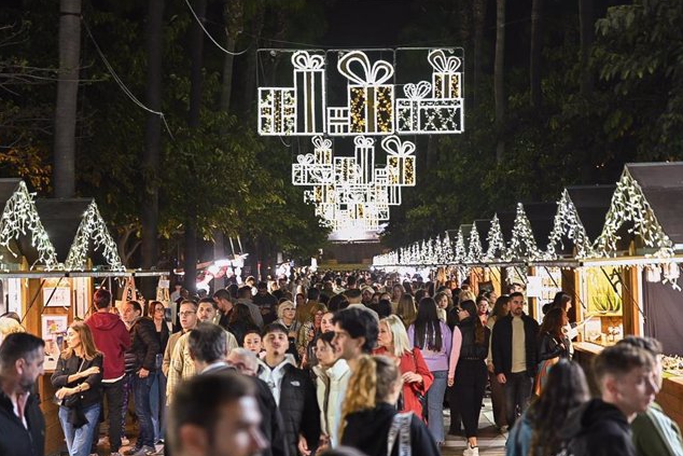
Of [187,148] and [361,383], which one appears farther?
[187,148]

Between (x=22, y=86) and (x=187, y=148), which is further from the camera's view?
(x=187, y=148)

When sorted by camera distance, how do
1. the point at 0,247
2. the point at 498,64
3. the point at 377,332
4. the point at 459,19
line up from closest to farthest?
the point at 377,332
the point at 0,247
the point at 498,64
the point at 459,19

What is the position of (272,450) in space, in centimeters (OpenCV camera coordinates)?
(-41, 130, 707)

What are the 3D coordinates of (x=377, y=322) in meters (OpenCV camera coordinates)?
(0.24, 0.64, 8.15)

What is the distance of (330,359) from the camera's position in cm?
906

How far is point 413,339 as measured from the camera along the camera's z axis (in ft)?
45.6

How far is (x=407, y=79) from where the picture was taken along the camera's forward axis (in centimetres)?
5864

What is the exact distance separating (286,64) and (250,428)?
2070 inches

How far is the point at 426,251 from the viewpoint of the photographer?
57.2 metres

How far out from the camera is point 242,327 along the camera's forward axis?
13.7m

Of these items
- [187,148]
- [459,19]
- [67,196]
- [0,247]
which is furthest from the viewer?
[459,19]

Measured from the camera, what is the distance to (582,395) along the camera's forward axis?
5578 mm

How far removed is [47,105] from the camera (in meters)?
20.4

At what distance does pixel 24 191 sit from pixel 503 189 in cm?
2273

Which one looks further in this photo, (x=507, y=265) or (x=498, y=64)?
(x=498, y=64)

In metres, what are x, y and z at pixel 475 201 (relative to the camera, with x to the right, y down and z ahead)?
(4.66, -0.93, 42.03)

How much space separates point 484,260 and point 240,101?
2308 centimetres

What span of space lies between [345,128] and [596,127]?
185 inches

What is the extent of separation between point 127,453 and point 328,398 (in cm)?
645

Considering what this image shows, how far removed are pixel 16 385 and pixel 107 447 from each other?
9353 millimetres

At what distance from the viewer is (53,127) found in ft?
66.5

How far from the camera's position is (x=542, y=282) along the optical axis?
22086 mm
